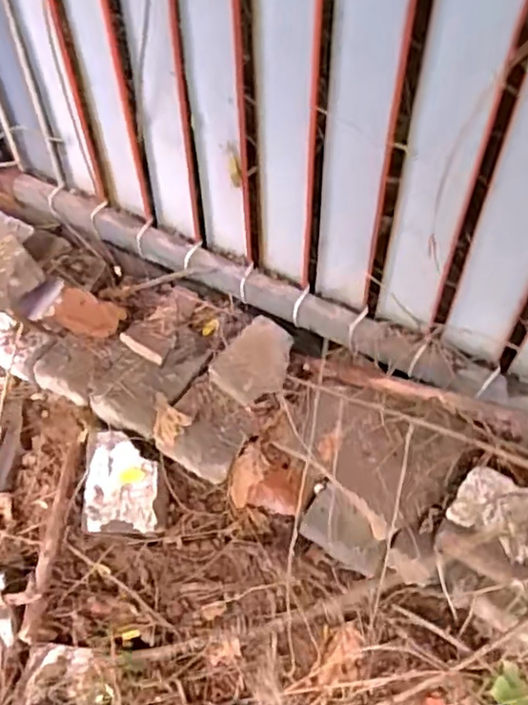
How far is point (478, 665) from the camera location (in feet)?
2.602

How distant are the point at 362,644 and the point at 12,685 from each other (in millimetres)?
485

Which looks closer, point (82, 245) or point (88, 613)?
point (88, 613)

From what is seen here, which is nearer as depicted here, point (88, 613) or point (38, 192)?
point (88, 613)

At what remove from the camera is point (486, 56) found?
680 millimetres

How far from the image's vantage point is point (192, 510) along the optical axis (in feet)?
3.075

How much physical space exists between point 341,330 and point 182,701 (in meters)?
0.560

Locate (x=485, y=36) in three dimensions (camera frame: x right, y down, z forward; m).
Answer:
(0.225, -0.321, 0.656)

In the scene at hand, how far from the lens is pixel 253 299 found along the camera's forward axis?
3.277 feet

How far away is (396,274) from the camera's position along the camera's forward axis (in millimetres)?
881

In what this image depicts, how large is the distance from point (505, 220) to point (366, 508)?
1.302 feet

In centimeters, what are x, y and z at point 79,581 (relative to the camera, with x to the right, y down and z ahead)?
(-27.2, 33.8, 92.8)

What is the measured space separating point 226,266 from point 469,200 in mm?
403

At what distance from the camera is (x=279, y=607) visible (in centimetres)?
88.0

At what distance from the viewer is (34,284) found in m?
0.916

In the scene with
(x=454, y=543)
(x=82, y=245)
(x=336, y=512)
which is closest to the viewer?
(x=454, y=543)

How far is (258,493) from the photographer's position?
894mm

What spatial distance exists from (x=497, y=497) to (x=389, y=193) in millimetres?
412

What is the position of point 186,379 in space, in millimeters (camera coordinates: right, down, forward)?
(-121, 42, 987)

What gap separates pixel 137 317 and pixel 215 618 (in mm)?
489

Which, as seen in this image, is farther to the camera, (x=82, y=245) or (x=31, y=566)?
(x=82, y=245)

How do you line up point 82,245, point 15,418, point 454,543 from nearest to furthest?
point 454,543, point 15,418, point 82,245

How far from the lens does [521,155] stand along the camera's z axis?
67.5 cm
